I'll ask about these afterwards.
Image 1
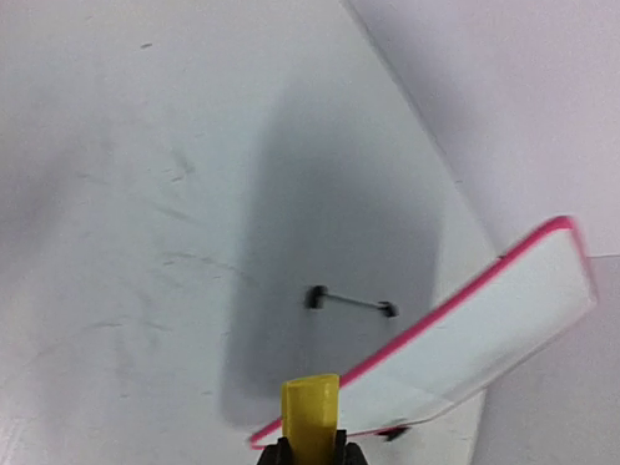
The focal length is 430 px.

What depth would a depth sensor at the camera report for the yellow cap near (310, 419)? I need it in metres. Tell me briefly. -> Roughly 0.083 m from the viewpoint.
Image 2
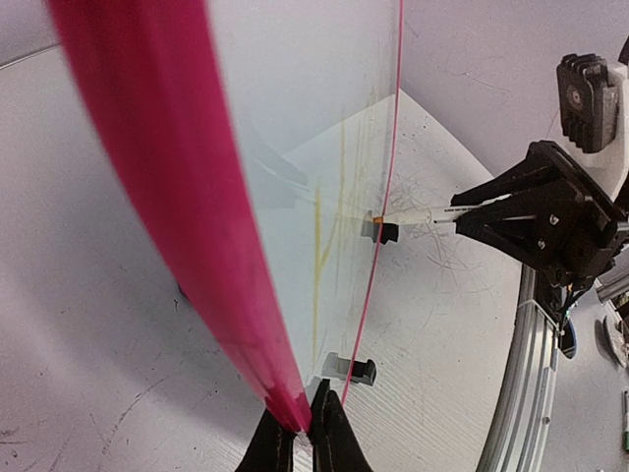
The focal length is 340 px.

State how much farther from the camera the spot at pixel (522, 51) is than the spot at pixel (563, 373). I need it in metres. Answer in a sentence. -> It's 0.089 m deeper.
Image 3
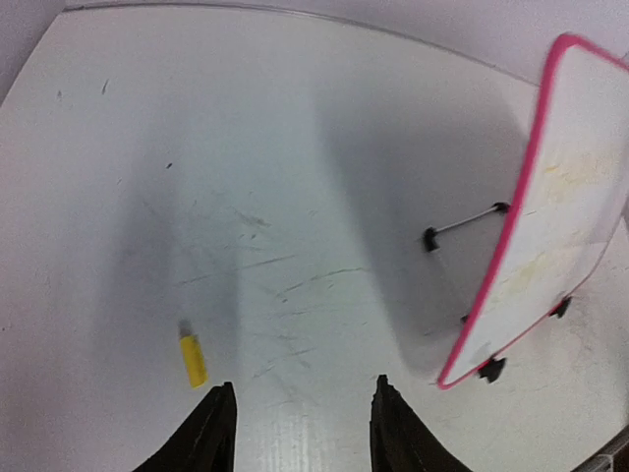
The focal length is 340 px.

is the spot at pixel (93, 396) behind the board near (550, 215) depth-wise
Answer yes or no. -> yes
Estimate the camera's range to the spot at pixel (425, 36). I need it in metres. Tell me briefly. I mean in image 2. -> Around 0.567 m.
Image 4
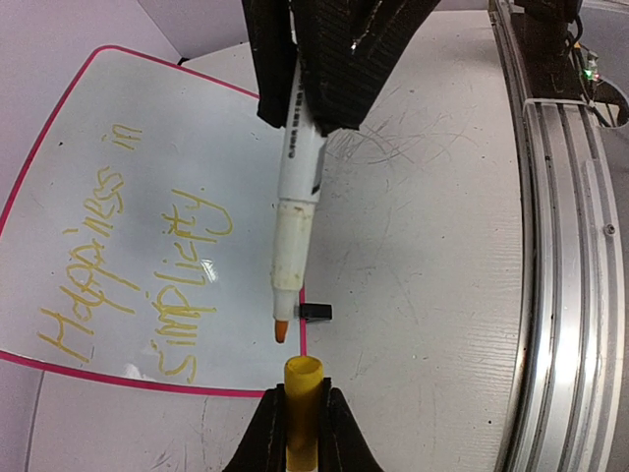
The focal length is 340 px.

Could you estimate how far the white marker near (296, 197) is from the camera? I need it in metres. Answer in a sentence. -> I'd estimate 0.074 m.
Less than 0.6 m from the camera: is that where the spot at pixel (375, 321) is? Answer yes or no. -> yes
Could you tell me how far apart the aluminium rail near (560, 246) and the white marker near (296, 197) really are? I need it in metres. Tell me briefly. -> Straight line: 0.301 m.
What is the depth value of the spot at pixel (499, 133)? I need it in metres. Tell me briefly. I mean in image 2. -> 0.586 m or so.
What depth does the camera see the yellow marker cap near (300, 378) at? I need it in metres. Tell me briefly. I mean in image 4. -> Approximately 0.083 m.
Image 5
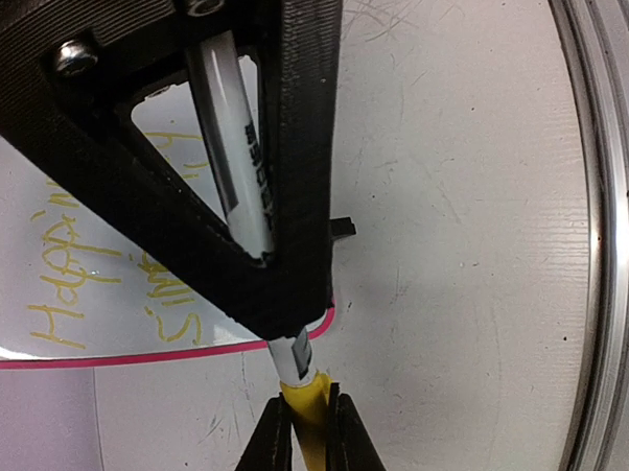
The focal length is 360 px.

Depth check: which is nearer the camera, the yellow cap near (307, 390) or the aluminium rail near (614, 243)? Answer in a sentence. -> The yellow cap is closer.
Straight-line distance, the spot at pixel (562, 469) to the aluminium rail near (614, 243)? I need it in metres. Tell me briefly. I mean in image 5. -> ~0.165 m
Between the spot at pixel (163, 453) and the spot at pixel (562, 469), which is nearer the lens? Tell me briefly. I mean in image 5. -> The spot at pixel (562, 469), by the look of it.
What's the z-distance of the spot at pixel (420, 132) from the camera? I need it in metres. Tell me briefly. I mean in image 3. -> Roughly 0.405 m from the viewpoint.
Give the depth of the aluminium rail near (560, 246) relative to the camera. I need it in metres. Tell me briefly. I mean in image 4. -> About 0.251 m from the camera.
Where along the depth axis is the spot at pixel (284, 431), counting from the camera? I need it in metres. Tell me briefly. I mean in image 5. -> Roughly 0.074 m from the viewpoint.
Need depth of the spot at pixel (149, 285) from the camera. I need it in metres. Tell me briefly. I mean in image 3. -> Maybe 0.262 m.
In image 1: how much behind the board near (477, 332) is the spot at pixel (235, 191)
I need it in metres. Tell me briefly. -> 0.082 m behind.
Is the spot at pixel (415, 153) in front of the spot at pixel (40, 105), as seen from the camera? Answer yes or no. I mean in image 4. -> yes
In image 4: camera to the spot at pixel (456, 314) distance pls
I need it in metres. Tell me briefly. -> Estimated at 0.279 m.
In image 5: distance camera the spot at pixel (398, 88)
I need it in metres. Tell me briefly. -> Around 0.285 m.
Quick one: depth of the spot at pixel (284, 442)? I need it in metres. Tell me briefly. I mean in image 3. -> Roughly 0.238 m.
